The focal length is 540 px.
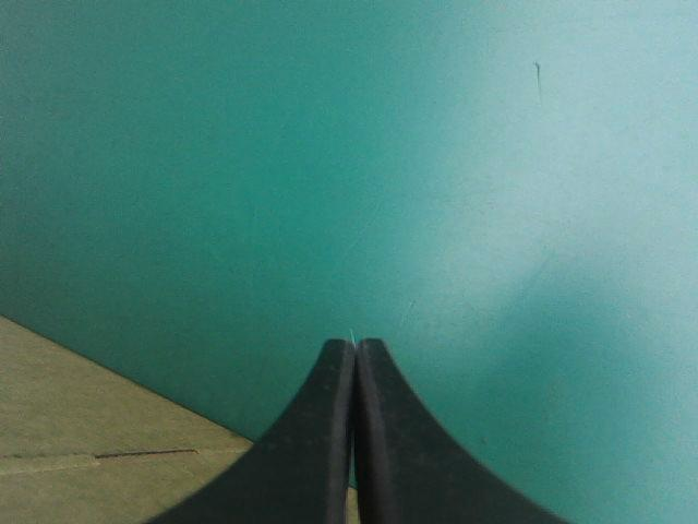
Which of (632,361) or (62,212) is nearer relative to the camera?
(632,361)

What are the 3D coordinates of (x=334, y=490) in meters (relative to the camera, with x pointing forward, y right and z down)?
(0.065, -0.002, 0.031)

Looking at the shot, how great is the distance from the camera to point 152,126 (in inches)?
13.27

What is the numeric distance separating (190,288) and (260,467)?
0.833ft

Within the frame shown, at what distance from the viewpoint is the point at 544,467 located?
0.235 meters

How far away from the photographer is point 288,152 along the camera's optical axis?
11.71 inches

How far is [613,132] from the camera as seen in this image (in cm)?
23.5

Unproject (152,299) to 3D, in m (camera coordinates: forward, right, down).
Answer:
(0.320, -0.116, 0.037)

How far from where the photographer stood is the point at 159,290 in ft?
1.047

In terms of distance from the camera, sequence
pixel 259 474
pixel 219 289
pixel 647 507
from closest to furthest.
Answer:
pixel 259 474
pixel 647 507
pixel 219 289

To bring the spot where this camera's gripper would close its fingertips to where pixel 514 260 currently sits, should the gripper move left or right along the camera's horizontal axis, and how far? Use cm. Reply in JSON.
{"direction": "right", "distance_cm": 7.4}

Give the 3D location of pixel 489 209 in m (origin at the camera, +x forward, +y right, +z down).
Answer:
(0.252, 0.066, -0.013)

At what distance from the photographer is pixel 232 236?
0.306 m

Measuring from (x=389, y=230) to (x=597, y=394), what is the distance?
11.6cm

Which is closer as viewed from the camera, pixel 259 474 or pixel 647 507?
pixel 259 474

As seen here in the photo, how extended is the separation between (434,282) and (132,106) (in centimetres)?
22.4

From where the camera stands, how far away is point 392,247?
0.269 metres

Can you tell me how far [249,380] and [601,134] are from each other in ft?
0.697

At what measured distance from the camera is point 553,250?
0.240m

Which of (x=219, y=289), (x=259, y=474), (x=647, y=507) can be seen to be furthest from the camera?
(x=219, y=289)

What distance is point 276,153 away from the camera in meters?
0.300

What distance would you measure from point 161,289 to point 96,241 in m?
0.061

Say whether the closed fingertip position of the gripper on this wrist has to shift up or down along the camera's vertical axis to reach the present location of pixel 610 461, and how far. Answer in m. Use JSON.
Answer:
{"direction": "down", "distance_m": 0.061}

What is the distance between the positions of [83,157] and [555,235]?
0.294 metres

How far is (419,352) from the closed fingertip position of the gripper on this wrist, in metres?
0.143

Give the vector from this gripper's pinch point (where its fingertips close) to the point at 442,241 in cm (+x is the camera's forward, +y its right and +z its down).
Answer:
(13.7, 4.4, -3.0)

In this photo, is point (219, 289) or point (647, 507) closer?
point (647, 507)
